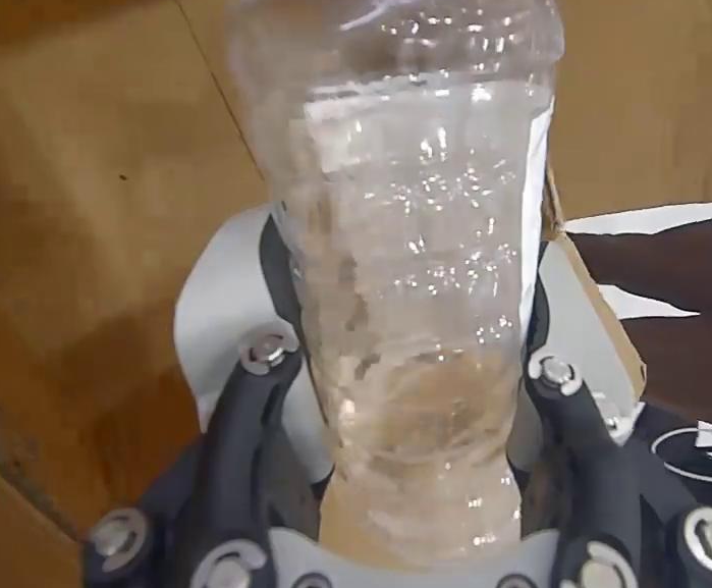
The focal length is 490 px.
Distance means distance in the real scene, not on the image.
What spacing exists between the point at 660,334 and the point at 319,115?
0.890 metres

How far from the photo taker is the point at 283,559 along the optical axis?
0.067 metres

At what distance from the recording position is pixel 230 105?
335 millimetres

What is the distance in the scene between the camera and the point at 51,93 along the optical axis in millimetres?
286

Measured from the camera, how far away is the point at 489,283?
0.096m

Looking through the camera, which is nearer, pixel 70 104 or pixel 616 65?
pixel 616 65

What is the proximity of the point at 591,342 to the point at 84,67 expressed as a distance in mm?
319

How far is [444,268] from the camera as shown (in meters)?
0.092

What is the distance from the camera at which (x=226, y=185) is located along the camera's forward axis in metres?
0.341

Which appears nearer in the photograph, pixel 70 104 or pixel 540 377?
pixel 540 377

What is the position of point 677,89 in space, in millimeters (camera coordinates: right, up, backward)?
(174, 111, -234)

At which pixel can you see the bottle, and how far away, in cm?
[406, 160], 8.2 cm

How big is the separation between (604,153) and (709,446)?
177.9 cm

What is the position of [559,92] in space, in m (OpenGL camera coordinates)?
(0.114, 0.114, -0.255)

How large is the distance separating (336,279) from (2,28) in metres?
0.272

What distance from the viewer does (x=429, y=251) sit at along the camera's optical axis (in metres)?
0.090

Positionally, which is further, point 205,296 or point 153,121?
point 153,121

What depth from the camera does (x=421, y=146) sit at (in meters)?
0.081
